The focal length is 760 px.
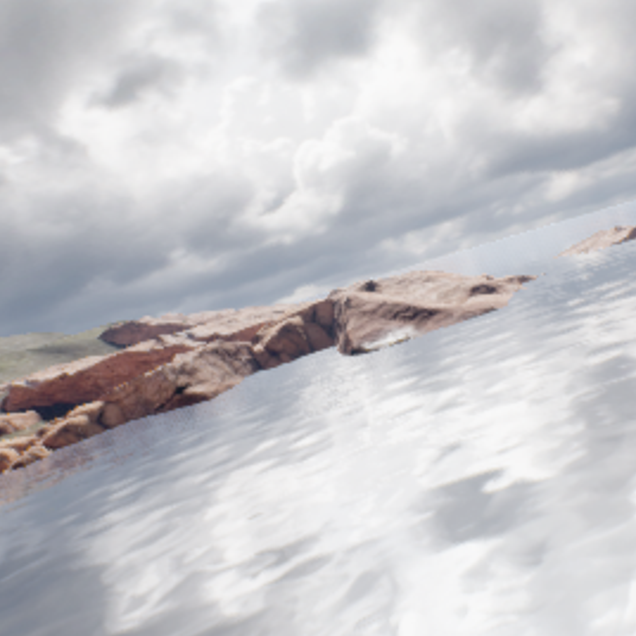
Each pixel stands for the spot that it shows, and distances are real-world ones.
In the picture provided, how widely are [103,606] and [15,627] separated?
625cm

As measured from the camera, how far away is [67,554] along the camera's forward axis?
64.5 meters

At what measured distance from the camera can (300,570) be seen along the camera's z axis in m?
44.6

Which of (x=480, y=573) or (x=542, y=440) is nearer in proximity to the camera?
(x=480, y=573)

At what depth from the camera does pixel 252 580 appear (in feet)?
150

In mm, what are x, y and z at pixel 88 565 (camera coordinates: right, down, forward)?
(-16778, 18314, 59266)

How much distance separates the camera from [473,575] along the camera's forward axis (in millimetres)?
36803

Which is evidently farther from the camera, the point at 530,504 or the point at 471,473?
the point at 471,473

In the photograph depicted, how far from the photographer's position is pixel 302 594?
136 feet

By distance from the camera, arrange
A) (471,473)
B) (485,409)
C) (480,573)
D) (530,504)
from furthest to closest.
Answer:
(485,409) → (471,473) → (530,504) → (480,573)

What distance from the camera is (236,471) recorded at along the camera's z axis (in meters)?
74.3

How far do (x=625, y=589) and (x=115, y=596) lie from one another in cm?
3266

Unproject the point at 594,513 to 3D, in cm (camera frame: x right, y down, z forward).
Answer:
(1429, 1002, 3888)

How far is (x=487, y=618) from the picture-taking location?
3253cm

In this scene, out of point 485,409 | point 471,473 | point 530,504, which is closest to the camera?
point 530,504

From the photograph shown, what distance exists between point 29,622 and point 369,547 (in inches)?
904

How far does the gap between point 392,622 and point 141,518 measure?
126ft

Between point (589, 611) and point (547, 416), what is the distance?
2940cm

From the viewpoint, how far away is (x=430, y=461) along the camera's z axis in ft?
187

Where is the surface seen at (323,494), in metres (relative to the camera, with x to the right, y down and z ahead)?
(0.65, 13.05, 57.59)

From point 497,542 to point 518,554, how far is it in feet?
7.16

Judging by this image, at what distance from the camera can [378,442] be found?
6762 cm
